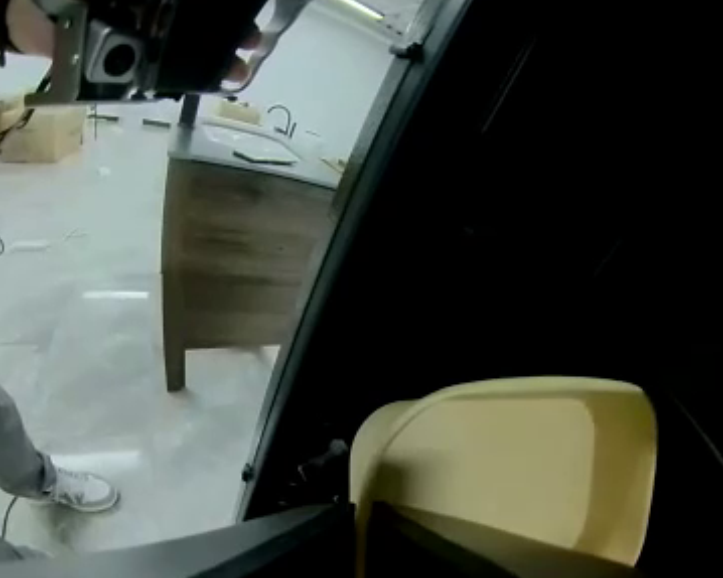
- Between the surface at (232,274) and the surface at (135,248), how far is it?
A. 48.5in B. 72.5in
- A.
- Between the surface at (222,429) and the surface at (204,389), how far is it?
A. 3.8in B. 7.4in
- B.
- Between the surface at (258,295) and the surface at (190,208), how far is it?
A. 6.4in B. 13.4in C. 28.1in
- B.
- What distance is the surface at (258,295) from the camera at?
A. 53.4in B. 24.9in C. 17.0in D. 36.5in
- D.
